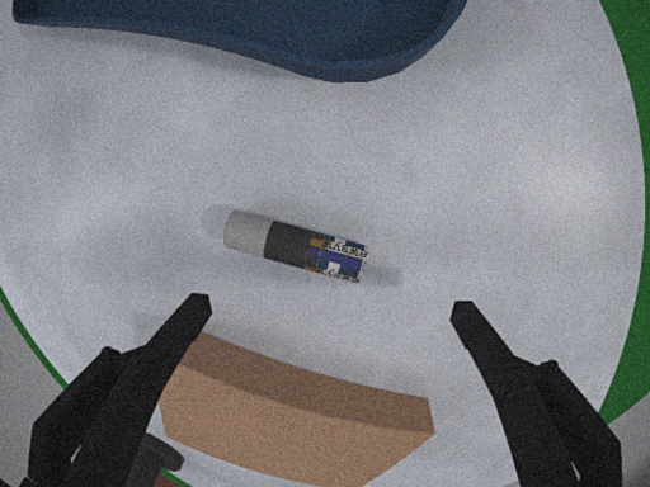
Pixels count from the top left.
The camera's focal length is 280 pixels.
Query: Next, the distance between the box seen at (288,417) and the battery seen at (296,246).
(1) 10.8 cm
(2) 6.0 cm
Result: (1)
Query: Is it pixel (88,357) or the box seen at (288,417) that's closer to the camera?
(1) the box seen at (288,417)
(2) pixel (88,357)
Result: (1)
Query: Depth-wise, pixel (194,457) or pixel (232,161): which comes first?
(1) pixel (194,457)
(2) pixel (232,161)
Result: (2)
Query: Measure the straight-line distance from pixel (31,211) to pixel (88,357).
(1) 16.3 cm
(2) 26.1 cm
Result: (1)
Query: Checking: how far is the battery seen at (296,246) from my camera right now?
(1) 12.1 cm
(2) 20.2 cm
Result: (1)
Query: Is pixel (196,25) nearer to the camera than pixel (527,287), or the other way round?
(1) pixel (196,25)
(2) pixel (527,287)
Result: (1)
